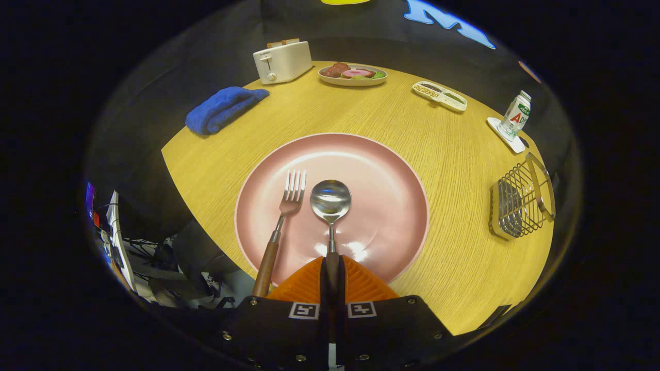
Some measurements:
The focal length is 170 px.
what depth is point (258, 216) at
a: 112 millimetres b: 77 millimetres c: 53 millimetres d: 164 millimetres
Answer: d
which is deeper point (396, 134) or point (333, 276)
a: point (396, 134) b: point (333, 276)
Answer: a
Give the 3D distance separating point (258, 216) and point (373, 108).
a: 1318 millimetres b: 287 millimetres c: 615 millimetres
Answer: b
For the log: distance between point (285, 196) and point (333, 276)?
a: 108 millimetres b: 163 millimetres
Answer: a
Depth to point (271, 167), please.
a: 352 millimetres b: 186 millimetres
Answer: b
